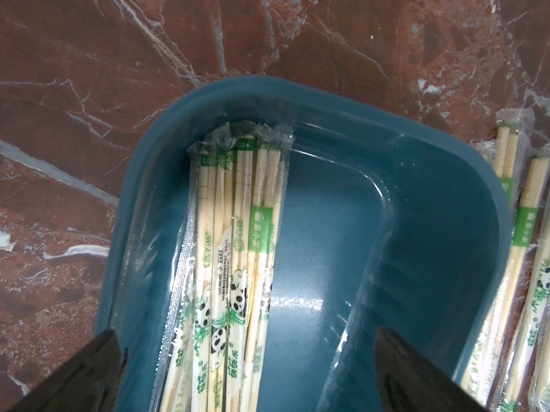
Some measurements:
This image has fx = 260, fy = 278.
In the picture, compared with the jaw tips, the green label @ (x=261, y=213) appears higher.
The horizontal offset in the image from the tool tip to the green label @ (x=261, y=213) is 0.3 inches right.
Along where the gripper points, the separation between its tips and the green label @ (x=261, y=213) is 2.6 inches.
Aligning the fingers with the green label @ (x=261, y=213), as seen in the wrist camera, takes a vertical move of 0.5 inches up.
